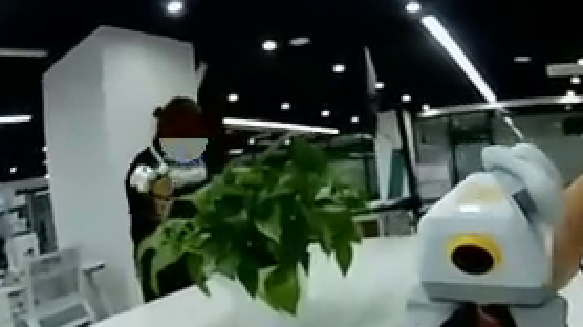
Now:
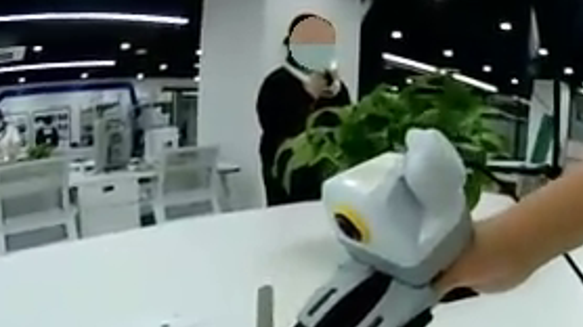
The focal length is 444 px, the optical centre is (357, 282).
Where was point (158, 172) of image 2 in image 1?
[26, 284]
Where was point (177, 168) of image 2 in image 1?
[43, 276]
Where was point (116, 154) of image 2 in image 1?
out of view
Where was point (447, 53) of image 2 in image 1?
[285, 106]
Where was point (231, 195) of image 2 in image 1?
[101, 295]
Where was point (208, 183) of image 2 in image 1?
[76, 286]
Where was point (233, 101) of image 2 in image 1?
[88, 199]
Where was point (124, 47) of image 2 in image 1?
out of view
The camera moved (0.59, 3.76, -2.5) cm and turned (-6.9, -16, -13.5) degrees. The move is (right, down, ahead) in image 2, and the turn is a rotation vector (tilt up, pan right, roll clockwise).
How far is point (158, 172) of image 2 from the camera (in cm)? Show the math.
Same point in image 1: (26, 284)
Lens distortion: too large to triangulate
Estimated depth ≈ 260.9 cm
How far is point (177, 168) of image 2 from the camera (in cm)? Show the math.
Same point in image 1: (43, 276)
Lens distortion: too large to triangulate
Estimated depth ≈ 267.7 cm
